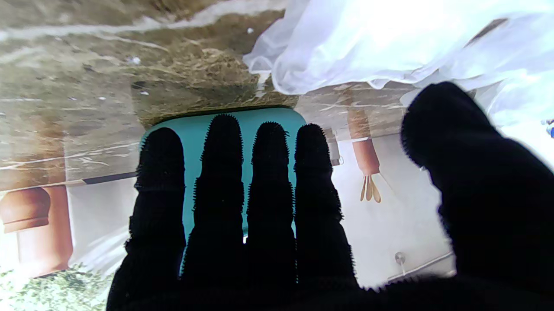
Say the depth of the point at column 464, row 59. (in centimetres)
Roughly 16.7 centimetres.
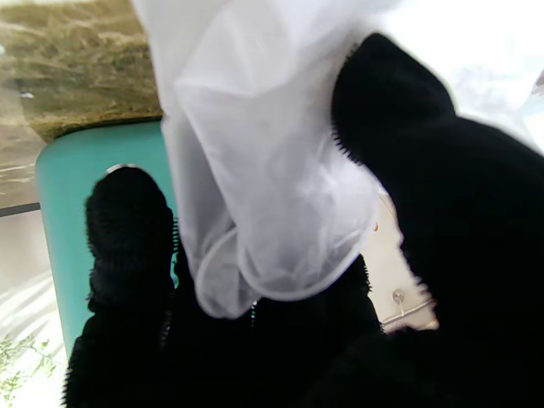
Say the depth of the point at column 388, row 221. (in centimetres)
Roughly 71.3 centimetres.
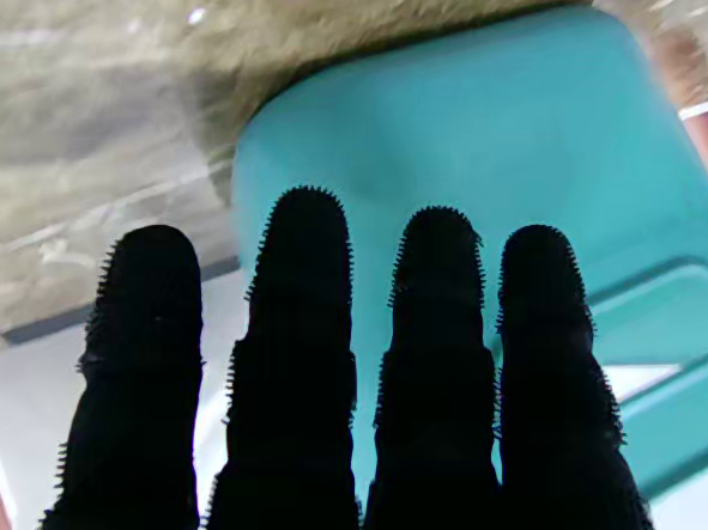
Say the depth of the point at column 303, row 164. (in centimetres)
Roughly 19.1 centimetres.
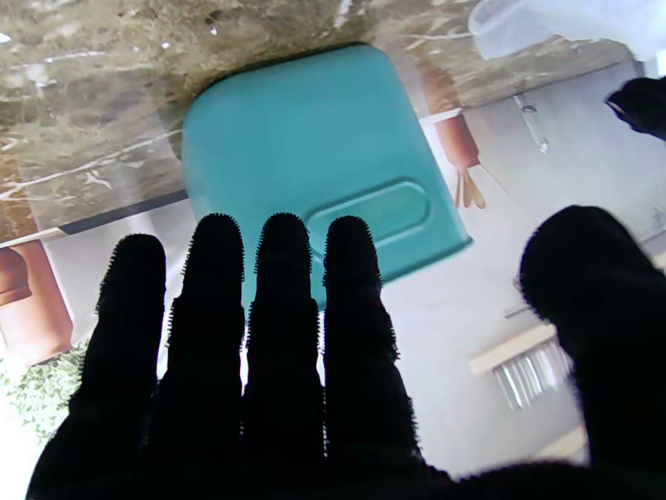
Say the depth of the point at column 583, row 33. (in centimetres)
Roughly 29.5 centimetres.
